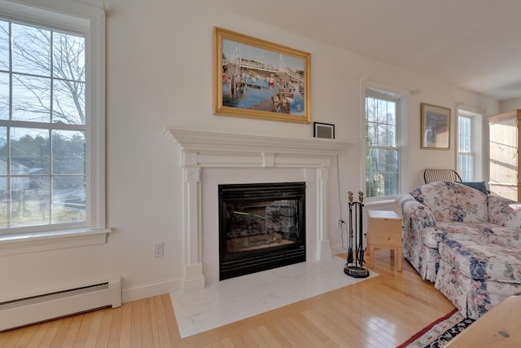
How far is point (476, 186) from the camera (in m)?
2.992
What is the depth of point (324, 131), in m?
2.633
